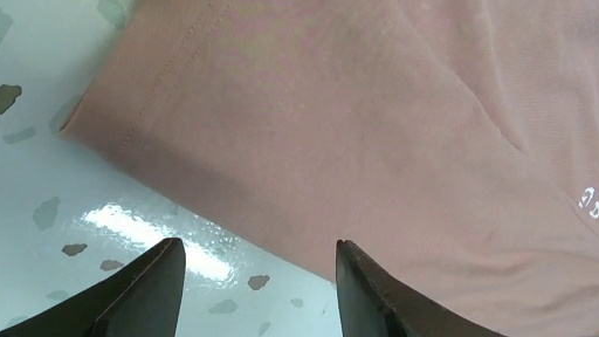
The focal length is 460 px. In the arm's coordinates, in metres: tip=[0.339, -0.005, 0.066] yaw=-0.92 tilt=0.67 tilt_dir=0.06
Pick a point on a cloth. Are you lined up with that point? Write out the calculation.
Cloth: pixel (405, 74)
Where the gripper would land, going straight down: (209, 192)
Offset right in the picture ≈ 0.101 m
Offset up in the picture ≈ 0.048 m
Picture right, in the arm's axes = (cos(yaw), sin(yaw)) = (cos(-0.92), sin(-0.92)) = (0.606, -0.796)
Picture up, in the arm's axes = (-sin(yaw), cos(yaw)) = (0.796, 0.606)
Move = offset right · picture right + offset up · picture up = 0.101 · (0.606, -0.796) + 0.048 · (0.796, 0.606) = (0.099, -0.051) m
New position = tip + move = (0.339, -0.005) + (0.099, -0.051) = (0.438, -0.056) m
Distance to move = √(0.099² + (-0.051)²) = 0.111 m
Lined up (within 0.02 m)? 0.111 ≥ 0.02, so no
